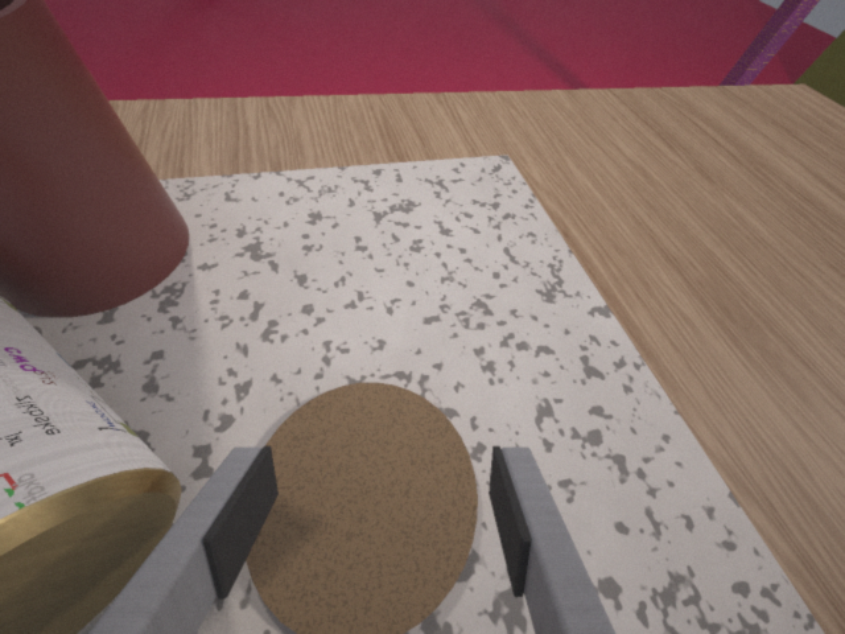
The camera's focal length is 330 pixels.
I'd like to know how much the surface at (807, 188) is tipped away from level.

0°.

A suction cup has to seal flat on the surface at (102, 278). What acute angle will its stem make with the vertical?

90°.

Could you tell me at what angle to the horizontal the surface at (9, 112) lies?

90°.

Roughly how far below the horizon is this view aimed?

57°.

